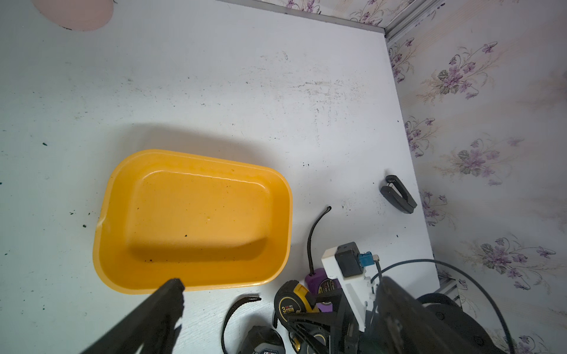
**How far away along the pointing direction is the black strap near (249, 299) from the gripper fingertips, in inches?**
6 inches

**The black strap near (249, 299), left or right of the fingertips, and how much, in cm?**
left 5 centimeters

